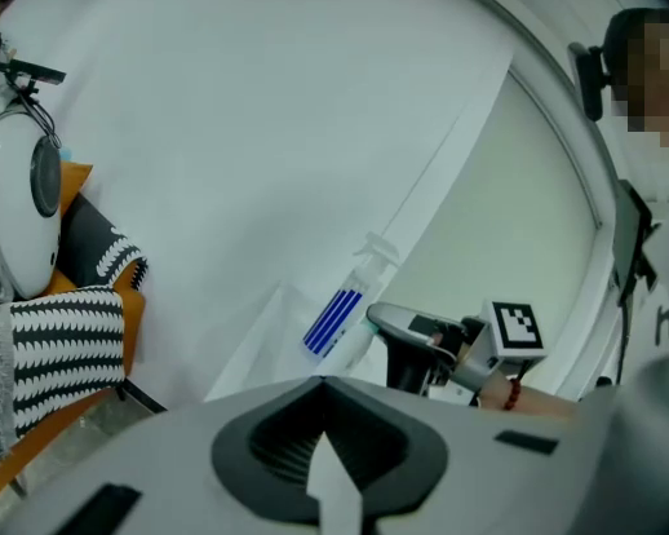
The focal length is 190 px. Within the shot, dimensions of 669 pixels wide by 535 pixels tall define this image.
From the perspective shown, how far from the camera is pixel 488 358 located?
0.433ft

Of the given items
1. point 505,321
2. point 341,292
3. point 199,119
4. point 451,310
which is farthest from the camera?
point 451,310

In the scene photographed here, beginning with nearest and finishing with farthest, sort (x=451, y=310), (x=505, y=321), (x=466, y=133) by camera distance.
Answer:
(x=505, y=321), (x=466, y=133), (x=451, y=310)

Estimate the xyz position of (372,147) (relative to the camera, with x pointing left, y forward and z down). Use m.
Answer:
(-0.105, 0.487, -0.325)

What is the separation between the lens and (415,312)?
19.4 cm

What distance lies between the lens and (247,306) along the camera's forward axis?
49.2cm

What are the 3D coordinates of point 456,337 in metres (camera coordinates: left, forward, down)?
(-0.120, 0.166, 0.067)

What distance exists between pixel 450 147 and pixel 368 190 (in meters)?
0.313

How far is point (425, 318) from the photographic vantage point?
18.4cm

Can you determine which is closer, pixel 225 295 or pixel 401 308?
pixel 401 308

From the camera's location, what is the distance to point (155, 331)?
0.467 meters

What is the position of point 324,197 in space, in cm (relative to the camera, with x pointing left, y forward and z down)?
(2.4, 48.7, -18.1)

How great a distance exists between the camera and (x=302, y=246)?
49.4cm

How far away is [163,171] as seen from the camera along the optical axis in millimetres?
428

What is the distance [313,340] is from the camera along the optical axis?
0.326 meters

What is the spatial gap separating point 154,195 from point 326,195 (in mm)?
509

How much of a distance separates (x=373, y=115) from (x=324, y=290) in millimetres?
511

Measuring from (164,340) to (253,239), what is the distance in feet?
1.482

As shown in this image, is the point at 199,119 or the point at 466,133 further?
the point at 466,133

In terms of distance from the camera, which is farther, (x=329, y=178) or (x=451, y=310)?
(x=451, y=310)

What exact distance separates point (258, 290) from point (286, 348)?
0.225 m

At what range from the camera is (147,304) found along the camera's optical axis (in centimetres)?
45.7

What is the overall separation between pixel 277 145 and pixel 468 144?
23.10 inches
